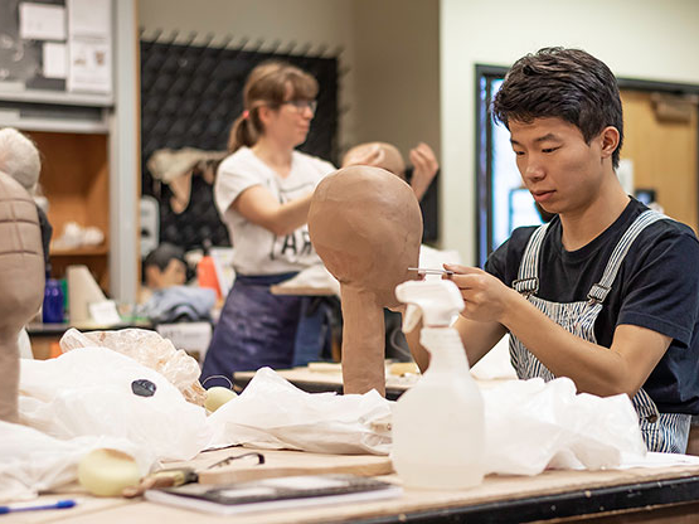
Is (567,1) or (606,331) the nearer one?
(606,331)

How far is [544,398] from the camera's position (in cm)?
145

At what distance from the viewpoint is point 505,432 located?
1.40m

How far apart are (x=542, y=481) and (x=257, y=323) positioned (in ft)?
8.33

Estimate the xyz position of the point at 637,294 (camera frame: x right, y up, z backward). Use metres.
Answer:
(0.45, -0.05, -1.86)

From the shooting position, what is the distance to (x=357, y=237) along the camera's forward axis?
1.74m

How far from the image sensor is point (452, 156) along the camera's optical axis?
654cm

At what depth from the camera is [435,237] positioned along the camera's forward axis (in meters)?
6.57

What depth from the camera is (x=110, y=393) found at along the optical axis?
1573 millimetres

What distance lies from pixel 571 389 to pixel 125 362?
0.63 m

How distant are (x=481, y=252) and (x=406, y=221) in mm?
4991

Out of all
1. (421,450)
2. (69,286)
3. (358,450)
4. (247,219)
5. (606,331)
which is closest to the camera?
(421,450)

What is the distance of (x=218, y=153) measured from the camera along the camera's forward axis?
6.69 metres

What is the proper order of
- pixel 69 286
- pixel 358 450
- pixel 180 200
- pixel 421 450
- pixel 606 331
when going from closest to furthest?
pixel 421 450
pixel 358 450
pixel 606 331
pixel 69 286
pixel 180 200

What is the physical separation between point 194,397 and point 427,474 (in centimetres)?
68

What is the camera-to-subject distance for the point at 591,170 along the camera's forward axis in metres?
1.90

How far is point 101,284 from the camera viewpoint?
5.94 meters

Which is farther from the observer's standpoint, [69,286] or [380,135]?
[380,135]

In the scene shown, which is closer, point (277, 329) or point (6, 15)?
point (277, 329)

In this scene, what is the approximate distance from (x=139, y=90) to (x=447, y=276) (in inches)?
188

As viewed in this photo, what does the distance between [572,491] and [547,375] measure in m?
0.64

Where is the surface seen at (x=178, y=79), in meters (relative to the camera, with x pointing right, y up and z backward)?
(-0.94, 1.00, -6.62)

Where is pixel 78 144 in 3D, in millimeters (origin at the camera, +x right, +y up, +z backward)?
(-1361, 592, -6087)
